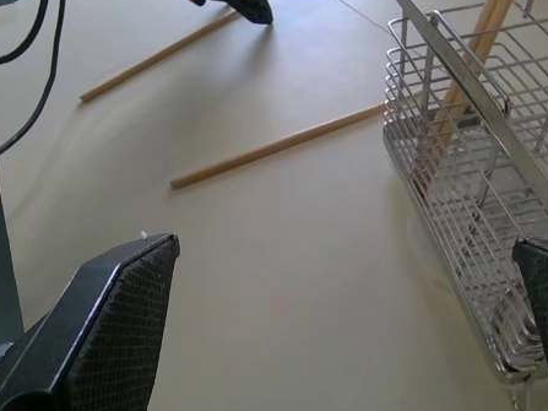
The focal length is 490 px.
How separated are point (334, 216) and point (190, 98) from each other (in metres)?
0.20

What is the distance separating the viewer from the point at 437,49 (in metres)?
0.24

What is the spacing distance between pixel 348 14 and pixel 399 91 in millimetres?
237

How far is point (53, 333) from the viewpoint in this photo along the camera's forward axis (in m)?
0.06

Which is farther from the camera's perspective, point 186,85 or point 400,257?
point 186,85

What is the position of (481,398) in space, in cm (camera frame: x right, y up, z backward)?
(10.9, -10.2, -25.2)

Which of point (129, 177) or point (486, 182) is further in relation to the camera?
point (129, 177)

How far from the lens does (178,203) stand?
0.38 meters

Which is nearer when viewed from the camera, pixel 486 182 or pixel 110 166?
pixel 486 182

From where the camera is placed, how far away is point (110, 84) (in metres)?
0.49

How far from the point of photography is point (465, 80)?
0.719 feet

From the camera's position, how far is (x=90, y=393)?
6.1cm

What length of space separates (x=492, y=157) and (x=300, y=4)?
16.16 inches

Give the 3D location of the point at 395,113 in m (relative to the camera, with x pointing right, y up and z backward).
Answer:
(0.088, 0.067, -0.356)

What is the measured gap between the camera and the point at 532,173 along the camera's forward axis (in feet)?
0.58

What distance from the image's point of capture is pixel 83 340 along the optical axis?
62mm

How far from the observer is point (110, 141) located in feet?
1.43

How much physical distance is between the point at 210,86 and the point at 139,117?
0.245 feet

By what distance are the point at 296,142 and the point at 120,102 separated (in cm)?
18.7

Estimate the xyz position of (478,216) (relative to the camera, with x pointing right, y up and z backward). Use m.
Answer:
(0.108, -0.006, -0.254)

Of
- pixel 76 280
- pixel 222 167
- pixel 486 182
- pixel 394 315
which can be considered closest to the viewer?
pixel 76 280

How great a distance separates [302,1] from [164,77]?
0.19 metres

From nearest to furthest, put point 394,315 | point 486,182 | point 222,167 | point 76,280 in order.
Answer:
1. point 76,280
2. point 486,182
3. point 394,315
4. point 222,167
